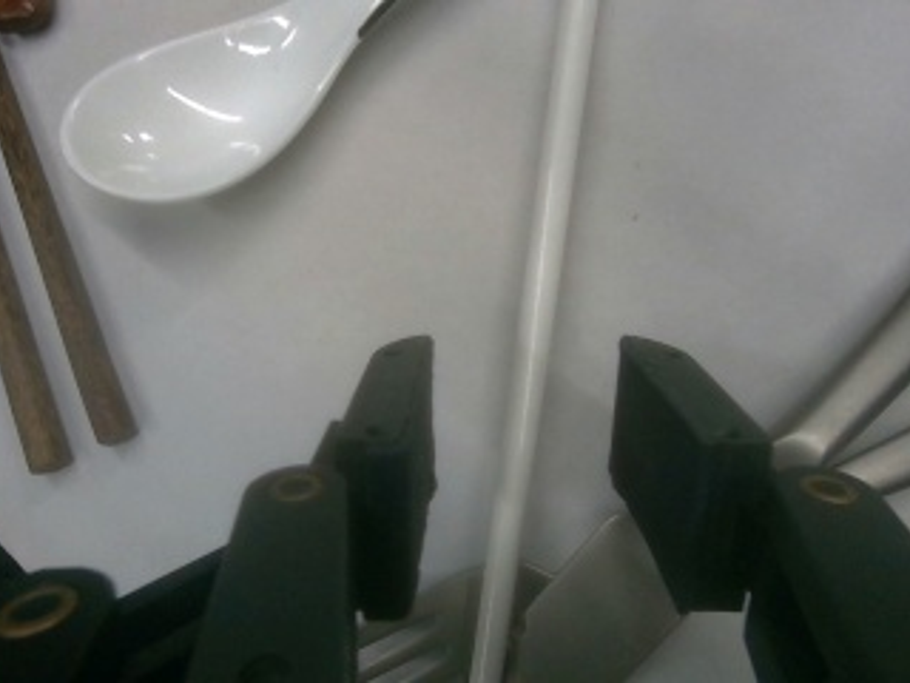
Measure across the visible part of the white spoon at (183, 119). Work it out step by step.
Actual size: about 6.2 cm
Edge pixels: (65, 159), (343, 66)
Size in pixels = sqrt((343 - 65)^2 + (159 - 66)^2) = 293 px
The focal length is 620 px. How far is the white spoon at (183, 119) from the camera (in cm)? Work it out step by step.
Distance from the camera = focal length * actual size / size in pixels = 620 * 6.2 / 293 = 13.1 cm
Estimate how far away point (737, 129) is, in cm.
13.6
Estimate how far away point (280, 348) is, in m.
0.140
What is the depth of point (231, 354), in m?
0.141
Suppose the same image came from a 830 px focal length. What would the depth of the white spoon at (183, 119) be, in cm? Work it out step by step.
Distance from the camera = focal length * actual size / size in pixels = 830 * 6.2 / 293 = 17.6 cm
